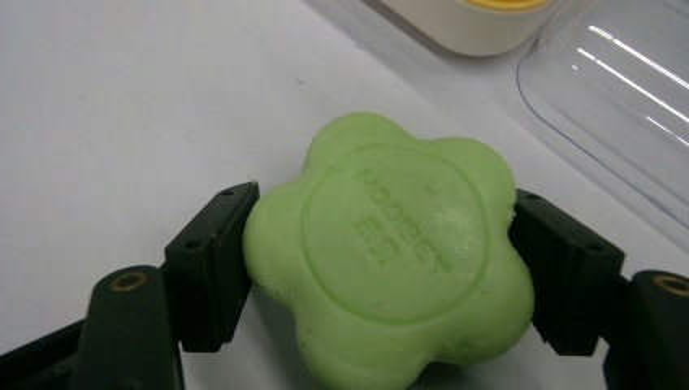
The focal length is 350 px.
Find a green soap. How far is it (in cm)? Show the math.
Location: (379, 251)
Edge pixels: (251, 273), (507, 228)
Span in pixels = √((507 - 251)² + (273 - 228)²) = 260 px
Physical span ≈ 5.2 cm
Depth = focal length · physical span / span in pixels = 350 · 5.2 / 260 = 7.0 cm
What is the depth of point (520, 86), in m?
0.13
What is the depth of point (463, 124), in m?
0.12
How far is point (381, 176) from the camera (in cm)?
6.9
